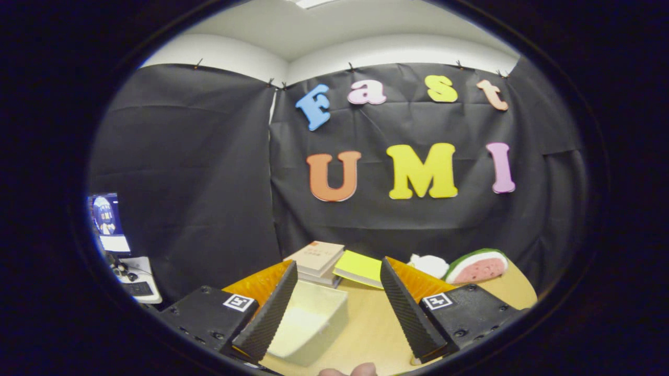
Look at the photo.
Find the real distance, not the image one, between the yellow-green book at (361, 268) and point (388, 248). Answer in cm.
34.0 centimetres

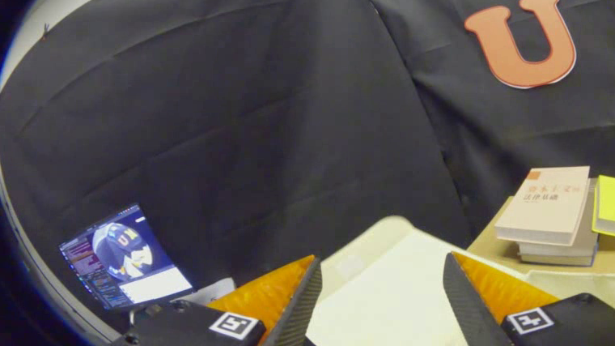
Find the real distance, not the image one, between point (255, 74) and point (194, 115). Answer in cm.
23.2 centimetres

